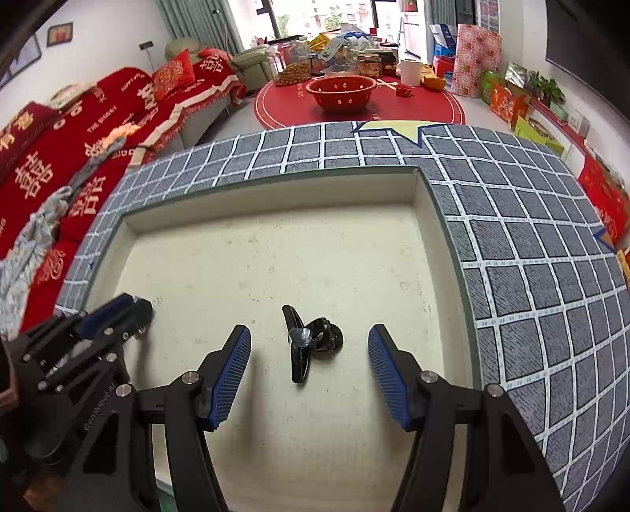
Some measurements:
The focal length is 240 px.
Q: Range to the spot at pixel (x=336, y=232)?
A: Measured from the camera, the spot at pixel (x=336, y=232) is 17.3 cm away.
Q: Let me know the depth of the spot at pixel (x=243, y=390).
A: Relative to the camera, the spot at pixel (x=243, y=390) sits at a depth of 12.6 cm.
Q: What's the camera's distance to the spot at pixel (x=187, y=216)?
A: The camera sees the spot at pixel (x=187, y=216) at a depth of 20.1 cm.
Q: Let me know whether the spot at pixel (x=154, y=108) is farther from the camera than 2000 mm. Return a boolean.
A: false
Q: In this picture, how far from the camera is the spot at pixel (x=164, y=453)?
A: Looking through the camera, the spot at pixel (x=164, y=453) is about 10.6 cm away.
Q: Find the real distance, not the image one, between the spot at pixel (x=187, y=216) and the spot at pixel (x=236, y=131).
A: As the crow flies, the spot at pixel (x=187, y=216) to the spot at pixel (x=236, y=131) is 168.3 cm.
